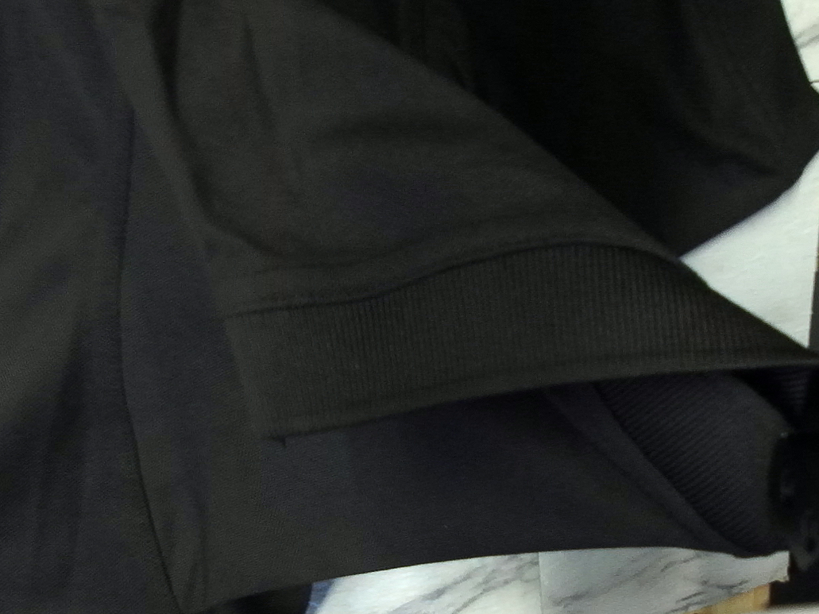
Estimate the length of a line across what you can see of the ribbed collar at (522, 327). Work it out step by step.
True span ≈ 2.5 cm
Edge pixels: (512, 252), (531, 388)
Span in pixels = sqrt((531 - 512)^2 + (388 - 252)^2) = 137 px
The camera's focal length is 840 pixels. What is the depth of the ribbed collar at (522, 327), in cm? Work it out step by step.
Distance from the camera = focal length * true span / span in pixels = 840 * 2.5 / 137 = 15.3 cm
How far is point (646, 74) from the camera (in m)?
0.329
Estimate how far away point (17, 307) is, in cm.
27.1
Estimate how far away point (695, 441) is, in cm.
17.5
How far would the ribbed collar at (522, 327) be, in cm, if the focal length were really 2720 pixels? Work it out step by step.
Distance from the camera = focal length * true span / span in pixels = 2720 * 2.5 / 137 = 49.6 cm
